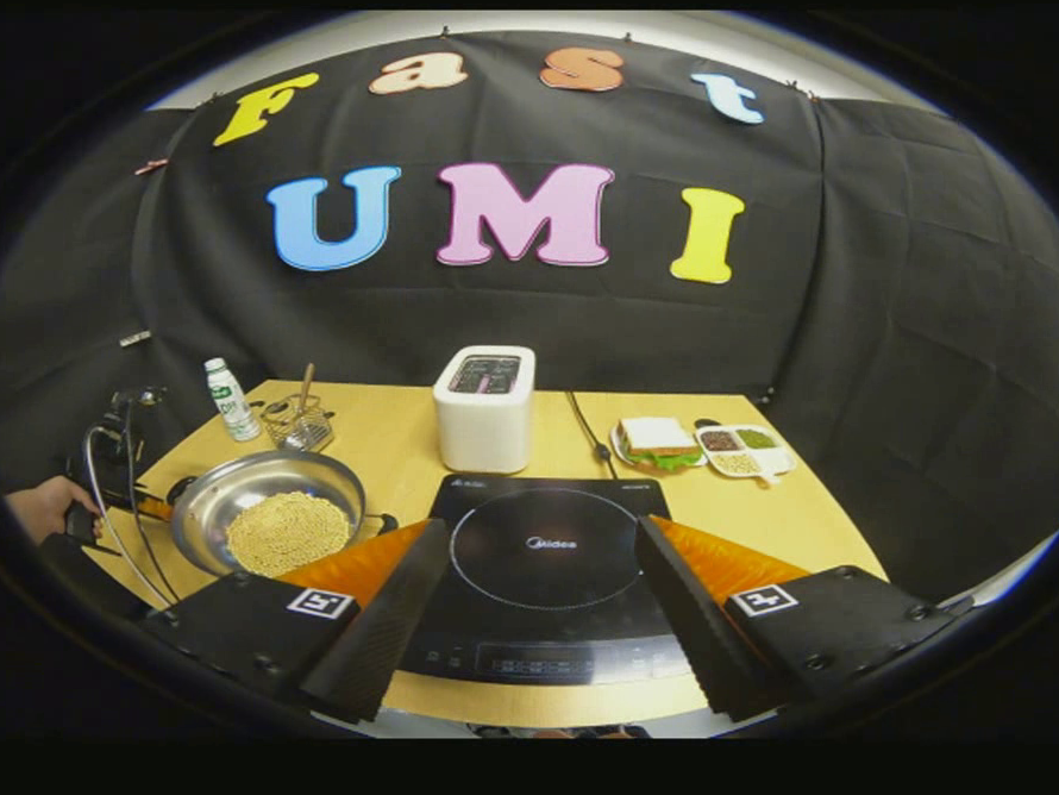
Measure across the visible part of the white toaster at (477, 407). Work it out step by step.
Actual size: about 11.5 cm
Endpoints: (436, 405), (530, 411)
Size in pixels = sqrt((530 - 436)^2 + (411 - 405)^2) = 94 px
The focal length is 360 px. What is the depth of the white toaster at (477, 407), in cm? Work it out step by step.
Distance = focal length * actual size / size in pixels = 360 * 11.5 / 94 = 44.0 cm
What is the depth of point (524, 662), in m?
0.210
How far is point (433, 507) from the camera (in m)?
0.382
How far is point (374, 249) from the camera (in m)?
0.658
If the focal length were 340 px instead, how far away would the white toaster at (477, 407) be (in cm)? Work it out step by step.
Distance = focal length * actual size / size in pixels = 340 * 11.5 / 94 = 41.6 cm
